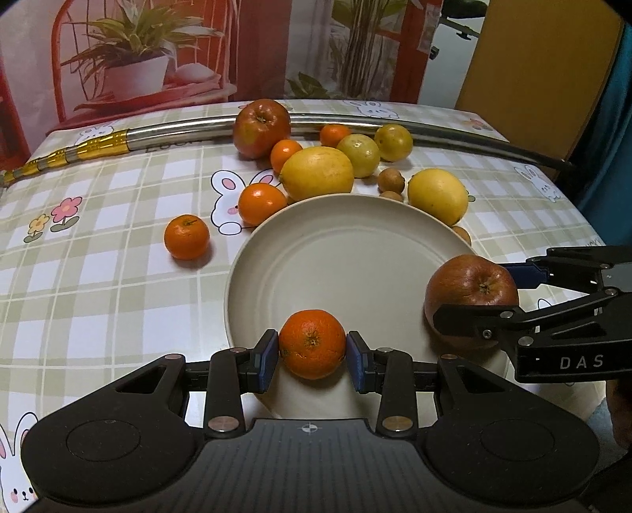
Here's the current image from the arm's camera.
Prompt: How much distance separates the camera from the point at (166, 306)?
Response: 19cm

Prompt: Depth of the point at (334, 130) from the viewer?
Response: 31cm

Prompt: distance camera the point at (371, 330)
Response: 19cm

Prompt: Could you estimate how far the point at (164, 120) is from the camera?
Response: 36cm

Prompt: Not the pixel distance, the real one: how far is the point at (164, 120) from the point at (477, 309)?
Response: 45cm

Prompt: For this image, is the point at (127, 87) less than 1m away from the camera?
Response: yes

